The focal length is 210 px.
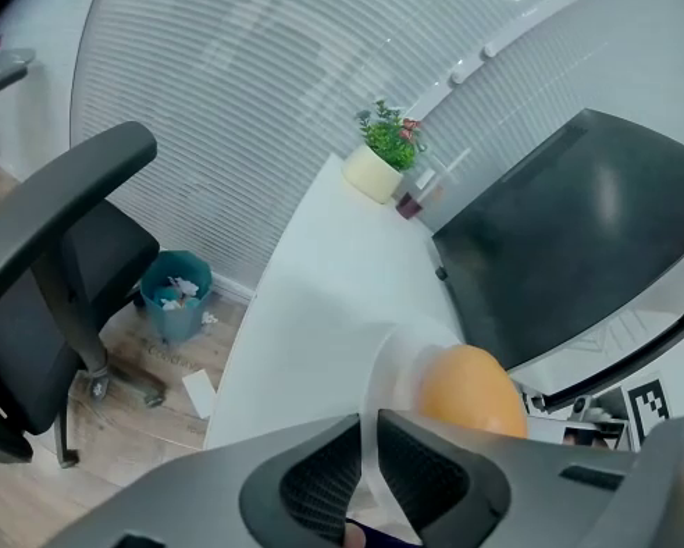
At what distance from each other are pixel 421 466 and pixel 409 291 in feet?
0.790

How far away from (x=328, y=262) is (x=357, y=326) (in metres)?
0.074

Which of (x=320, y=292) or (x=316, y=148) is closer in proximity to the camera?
(x=320, y=292)

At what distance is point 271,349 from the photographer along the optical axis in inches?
4.99

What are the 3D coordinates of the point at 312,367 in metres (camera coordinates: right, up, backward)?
(-0.022, -0.063, -0.133)

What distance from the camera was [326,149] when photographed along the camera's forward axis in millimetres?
527

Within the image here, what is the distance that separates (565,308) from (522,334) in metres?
0.062

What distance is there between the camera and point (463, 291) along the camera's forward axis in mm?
311

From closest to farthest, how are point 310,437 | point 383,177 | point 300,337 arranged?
point 310,437, point 300,337, point 383,177

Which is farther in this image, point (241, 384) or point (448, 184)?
point (448, 184)

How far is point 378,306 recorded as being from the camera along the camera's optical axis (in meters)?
0.221

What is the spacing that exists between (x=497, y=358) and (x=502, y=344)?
0.020 meters

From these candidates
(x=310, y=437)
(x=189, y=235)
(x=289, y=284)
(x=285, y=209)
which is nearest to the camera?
(x=310, y=437)

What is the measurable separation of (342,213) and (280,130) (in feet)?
1.237

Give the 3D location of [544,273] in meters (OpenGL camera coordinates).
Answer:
(0.260, 0.011, -0.200)

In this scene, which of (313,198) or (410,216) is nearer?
(313,198)

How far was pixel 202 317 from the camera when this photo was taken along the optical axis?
73.8cm

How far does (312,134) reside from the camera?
0.503 meters

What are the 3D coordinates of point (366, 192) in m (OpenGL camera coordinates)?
(0.047, 0.170, -0.426)

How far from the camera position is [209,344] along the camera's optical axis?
29.20 inches

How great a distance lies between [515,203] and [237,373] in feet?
1.441

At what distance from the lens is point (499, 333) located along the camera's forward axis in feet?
0.727

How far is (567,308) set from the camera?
15.6cm
